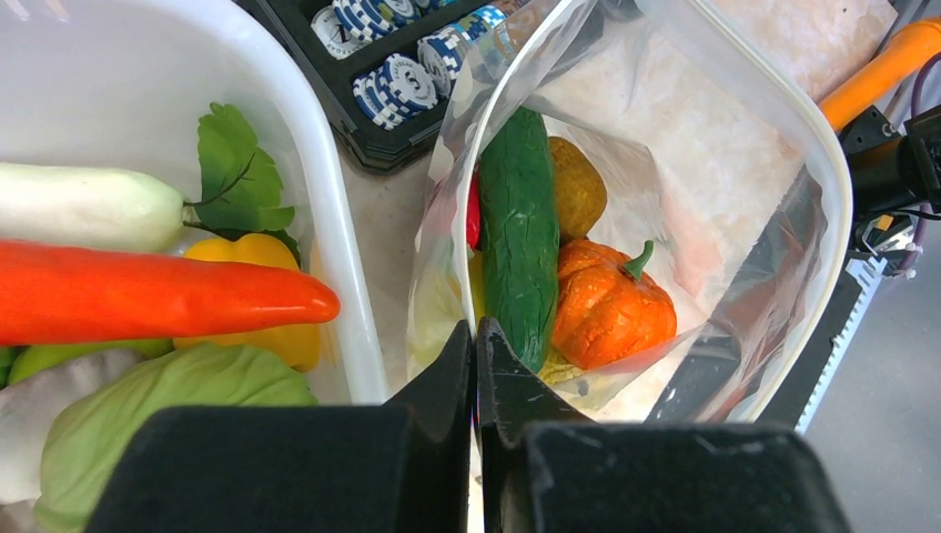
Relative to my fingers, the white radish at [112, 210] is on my left.
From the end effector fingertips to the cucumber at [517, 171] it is 0.126 m.
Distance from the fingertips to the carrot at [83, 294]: 0.137 m.
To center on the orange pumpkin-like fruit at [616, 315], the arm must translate right.
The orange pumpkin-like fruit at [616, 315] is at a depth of 0.238 m.
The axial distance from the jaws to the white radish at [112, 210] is 0.090 m.
